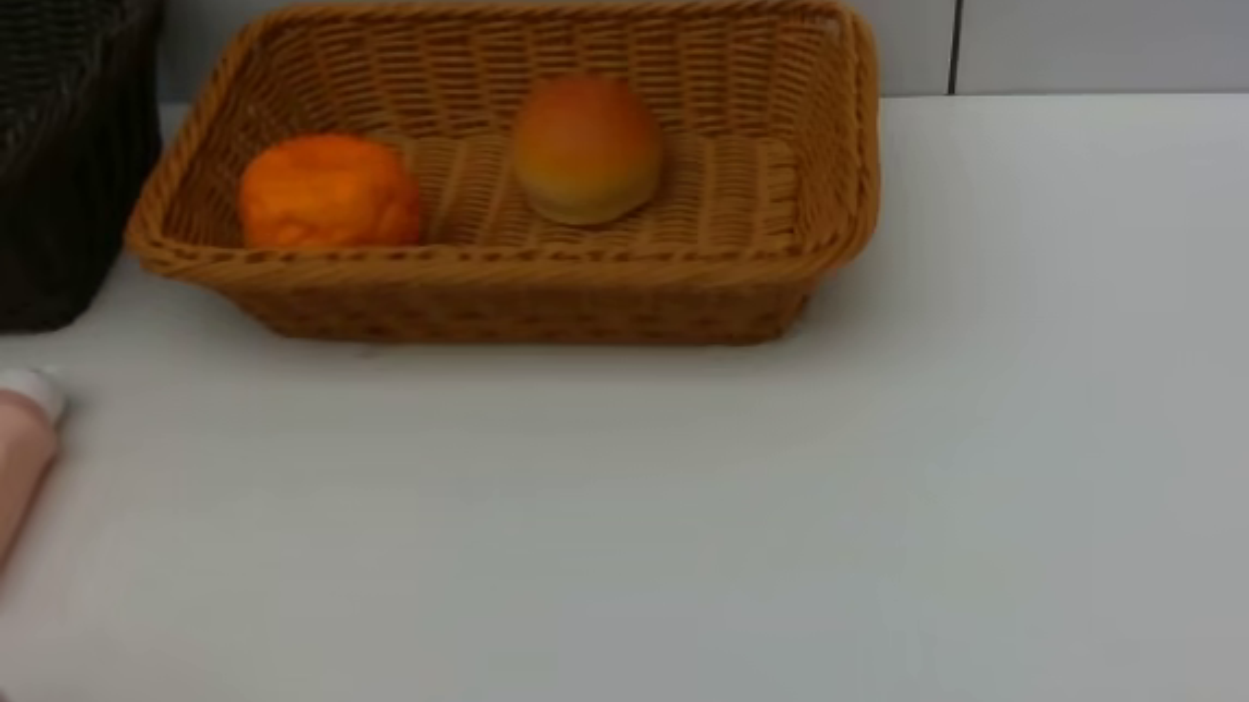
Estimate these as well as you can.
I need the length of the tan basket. About 291 millimeters
